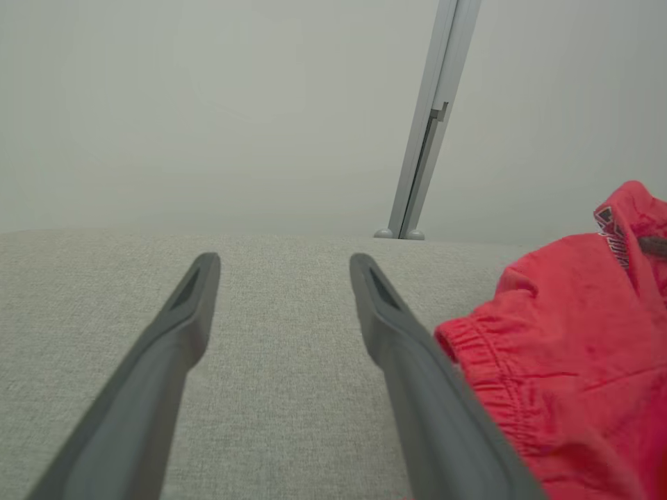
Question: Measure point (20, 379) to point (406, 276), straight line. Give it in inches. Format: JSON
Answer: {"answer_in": 12.6}

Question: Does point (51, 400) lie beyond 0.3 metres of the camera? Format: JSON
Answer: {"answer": false}

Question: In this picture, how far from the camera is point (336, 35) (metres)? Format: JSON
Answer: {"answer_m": 0.548}

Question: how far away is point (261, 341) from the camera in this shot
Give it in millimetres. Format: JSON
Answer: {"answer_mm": 247}

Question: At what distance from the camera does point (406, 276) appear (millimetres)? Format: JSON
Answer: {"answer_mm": 351}

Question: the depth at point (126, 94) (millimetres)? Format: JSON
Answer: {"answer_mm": 545}

